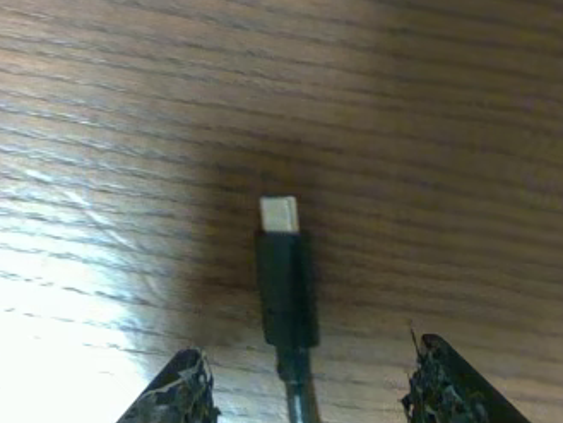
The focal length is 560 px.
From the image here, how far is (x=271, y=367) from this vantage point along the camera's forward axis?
0.117m

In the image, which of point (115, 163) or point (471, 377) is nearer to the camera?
point (471, 377)

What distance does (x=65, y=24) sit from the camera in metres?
0.105

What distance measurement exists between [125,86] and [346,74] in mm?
44

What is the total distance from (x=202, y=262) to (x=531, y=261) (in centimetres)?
7.1

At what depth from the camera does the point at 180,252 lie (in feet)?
0.368

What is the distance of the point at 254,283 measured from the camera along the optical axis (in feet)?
0.376

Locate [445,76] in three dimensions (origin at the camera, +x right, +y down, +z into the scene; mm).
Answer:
(34, -28, 114)

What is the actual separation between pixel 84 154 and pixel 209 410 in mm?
55

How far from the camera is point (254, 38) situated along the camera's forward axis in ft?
0.357

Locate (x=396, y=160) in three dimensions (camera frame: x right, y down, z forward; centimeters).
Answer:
(2.4, -1.1, 11.5)

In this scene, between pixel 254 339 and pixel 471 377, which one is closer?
pixel 471 377

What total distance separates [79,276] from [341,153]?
0.058m

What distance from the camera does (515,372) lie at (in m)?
0.124

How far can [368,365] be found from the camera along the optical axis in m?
0.120

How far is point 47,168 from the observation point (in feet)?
0.353

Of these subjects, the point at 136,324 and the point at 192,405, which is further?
the point at 136,324

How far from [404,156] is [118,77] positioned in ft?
0.195

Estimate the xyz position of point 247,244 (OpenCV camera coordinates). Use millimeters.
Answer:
(-7, 6, 114)

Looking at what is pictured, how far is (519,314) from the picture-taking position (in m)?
0.122

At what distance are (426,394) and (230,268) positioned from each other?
0.156 ft
